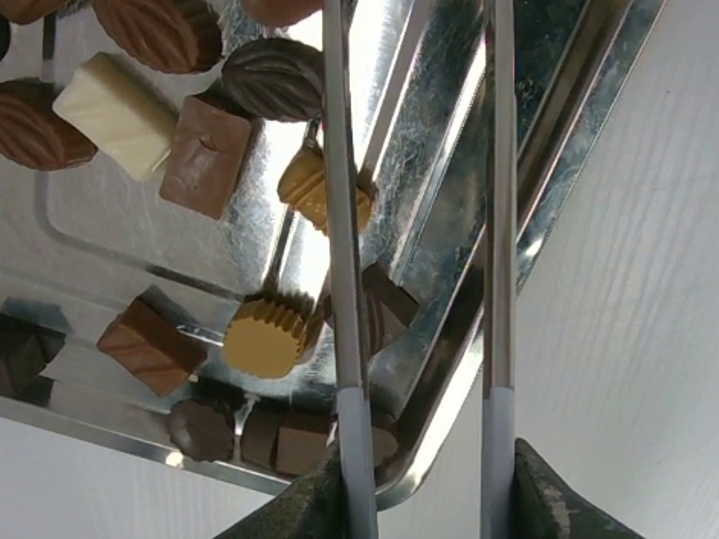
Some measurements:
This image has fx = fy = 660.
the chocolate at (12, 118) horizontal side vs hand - left
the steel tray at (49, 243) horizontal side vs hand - left
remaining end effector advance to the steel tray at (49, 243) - 11 cm
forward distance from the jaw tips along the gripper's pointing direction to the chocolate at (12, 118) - 11 cm
